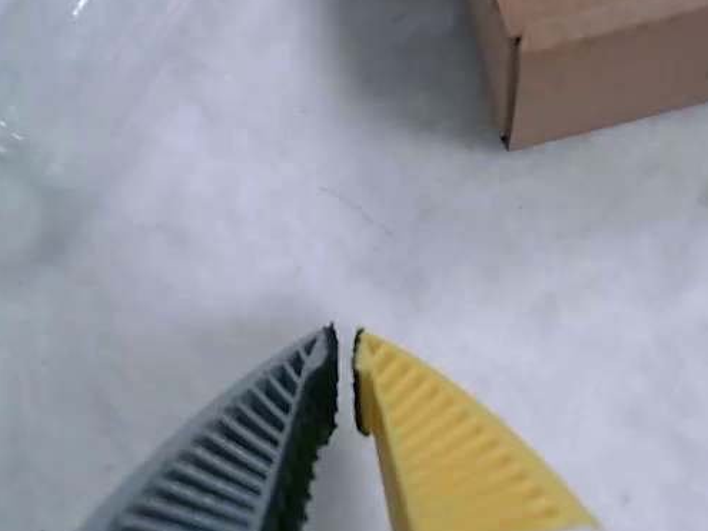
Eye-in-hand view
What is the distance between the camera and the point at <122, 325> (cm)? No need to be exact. The distance from the camera to the point at <122, 325> is 14 centimetres.
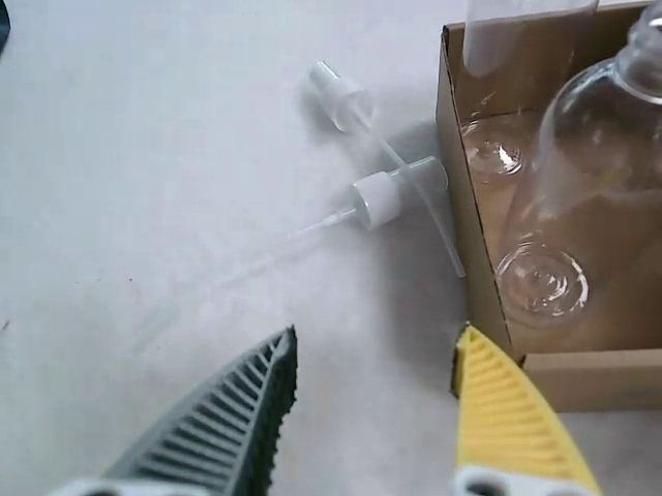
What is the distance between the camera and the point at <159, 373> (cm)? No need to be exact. The distance from the camera to the point at <159, 373> is 16 centimetres.
